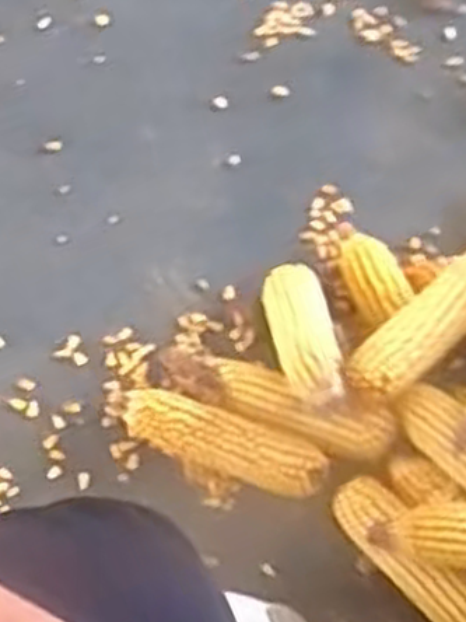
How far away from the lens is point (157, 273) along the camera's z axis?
3.073ft

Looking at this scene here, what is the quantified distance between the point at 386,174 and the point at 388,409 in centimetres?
26.5

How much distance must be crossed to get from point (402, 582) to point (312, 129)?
1.449 feet

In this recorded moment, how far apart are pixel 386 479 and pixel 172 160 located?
36.7 centimetres

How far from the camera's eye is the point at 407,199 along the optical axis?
98.3 centimetres

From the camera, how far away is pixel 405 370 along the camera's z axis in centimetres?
81.2

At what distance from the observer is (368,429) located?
2.696 ft

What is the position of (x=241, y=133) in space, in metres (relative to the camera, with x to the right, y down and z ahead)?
(0.006, -0.164, 1.010)

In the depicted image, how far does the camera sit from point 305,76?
41.01 inches

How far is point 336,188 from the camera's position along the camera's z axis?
38.83 inches

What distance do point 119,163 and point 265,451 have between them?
0.330 metres

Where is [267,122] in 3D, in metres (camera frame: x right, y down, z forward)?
(0.031, -0.175, 1.018)

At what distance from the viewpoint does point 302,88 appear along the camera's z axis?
1.035 meters

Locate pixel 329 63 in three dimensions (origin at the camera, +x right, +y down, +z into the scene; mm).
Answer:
(91, -235, 1052)

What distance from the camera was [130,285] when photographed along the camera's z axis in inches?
36.50

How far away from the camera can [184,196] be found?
97.5cm
